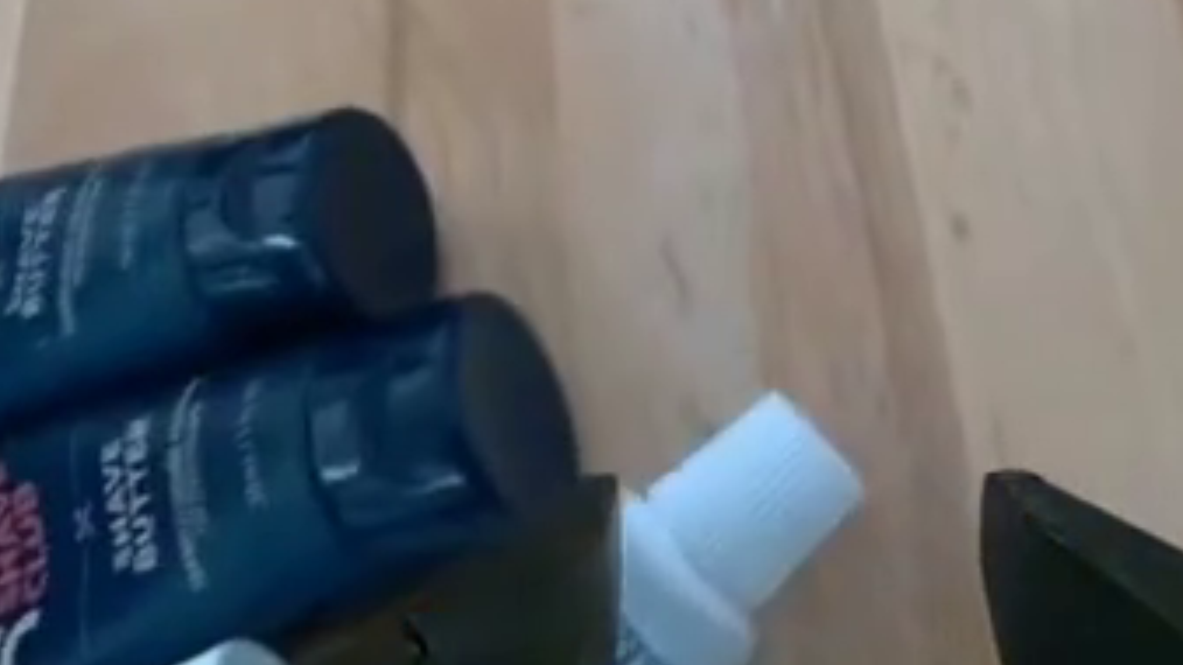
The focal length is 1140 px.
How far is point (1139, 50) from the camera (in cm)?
14.2
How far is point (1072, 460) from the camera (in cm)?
12.8
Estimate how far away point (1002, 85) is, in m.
0.145
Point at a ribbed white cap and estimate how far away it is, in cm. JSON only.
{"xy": [764, 491], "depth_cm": 11.8}
